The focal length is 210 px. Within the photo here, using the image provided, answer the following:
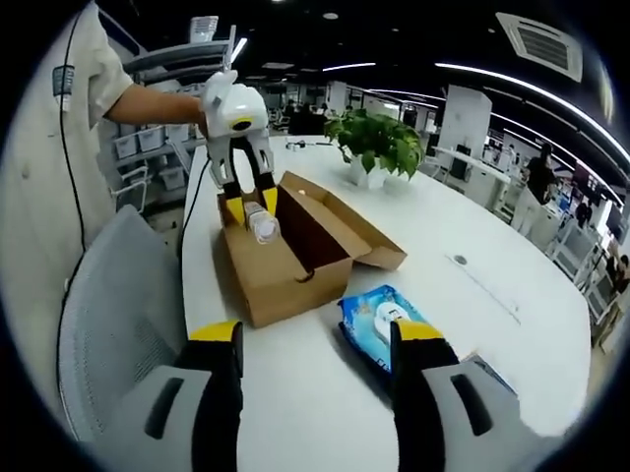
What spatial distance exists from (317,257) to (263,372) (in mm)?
215

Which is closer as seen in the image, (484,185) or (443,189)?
(443,189)

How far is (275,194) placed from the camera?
0.896ft

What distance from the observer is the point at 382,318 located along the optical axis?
0.822 feet

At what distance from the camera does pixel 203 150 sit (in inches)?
47.90

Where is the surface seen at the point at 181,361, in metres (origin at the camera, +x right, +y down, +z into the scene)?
(-0.056, 0.054, 0.061)

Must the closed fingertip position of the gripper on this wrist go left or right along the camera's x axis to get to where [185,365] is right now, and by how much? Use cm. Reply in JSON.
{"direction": "left", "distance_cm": 6.4}

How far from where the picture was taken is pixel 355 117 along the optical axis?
597 millimetres

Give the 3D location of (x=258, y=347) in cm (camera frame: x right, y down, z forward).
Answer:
(-8.0, 16.0, 24.8)

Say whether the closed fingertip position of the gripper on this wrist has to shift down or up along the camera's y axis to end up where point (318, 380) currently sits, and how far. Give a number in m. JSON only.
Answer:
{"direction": "down", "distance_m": 0.134}

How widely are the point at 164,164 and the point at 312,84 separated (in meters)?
5.451

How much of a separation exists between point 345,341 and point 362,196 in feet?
1.719

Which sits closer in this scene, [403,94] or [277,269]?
[277,269]

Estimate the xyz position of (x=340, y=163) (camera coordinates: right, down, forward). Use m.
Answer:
(0.122, -0.350, 1.014)

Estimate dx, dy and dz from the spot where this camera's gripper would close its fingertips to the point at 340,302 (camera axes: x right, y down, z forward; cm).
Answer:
(2.1, 4.0, 14.2)

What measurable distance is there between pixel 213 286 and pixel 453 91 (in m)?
6.324

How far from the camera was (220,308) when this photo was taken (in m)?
0.292

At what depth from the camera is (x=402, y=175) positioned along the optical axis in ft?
3.171

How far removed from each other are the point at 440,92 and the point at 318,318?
6664mm

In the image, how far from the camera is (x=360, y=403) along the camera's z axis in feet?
0.619

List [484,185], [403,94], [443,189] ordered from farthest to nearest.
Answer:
1. [403,94]
2. [484,185]
3. [443,189]

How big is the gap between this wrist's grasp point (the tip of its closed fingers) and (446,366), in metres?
0.083

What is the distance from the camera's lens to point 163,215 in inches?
71.02

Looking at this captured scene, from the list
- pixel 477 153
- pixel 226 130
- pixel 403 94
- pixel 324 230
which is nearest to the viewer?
pixel 226 130

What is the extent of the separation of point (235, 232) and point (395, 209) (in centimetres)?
47.5

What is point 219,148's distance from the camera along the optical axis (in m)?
0.232

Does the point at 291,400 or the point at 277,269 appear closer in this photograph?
the point at 291,400
